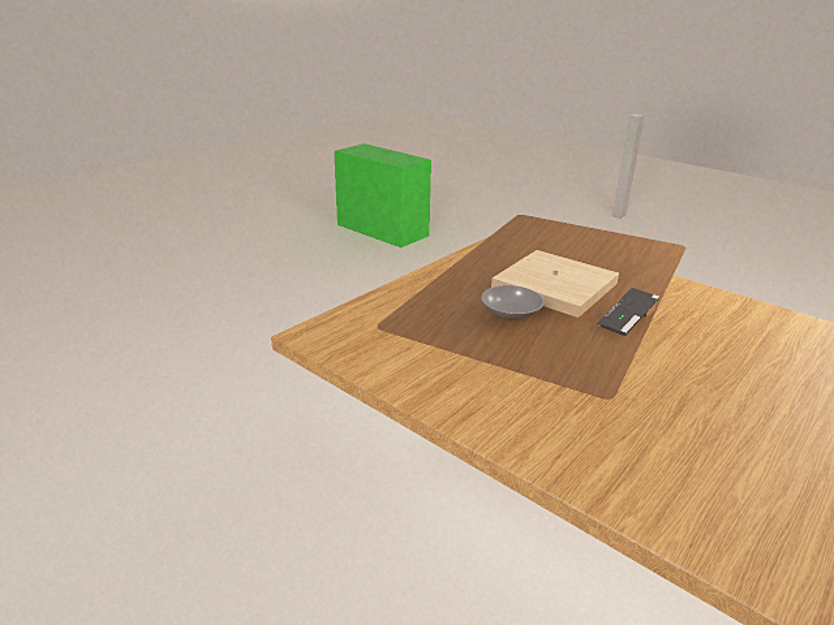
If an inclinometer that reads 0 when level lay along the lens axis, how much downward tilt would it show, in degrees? 29
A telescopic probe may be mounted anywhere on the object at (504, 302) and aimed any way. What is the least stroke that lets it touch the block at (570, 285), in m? 0.009
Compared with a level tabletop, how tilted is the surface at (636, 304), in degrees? 12
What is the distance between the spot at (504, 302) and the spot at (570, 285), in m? 0.135
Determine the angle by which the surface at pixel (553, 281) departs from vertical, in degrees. 90
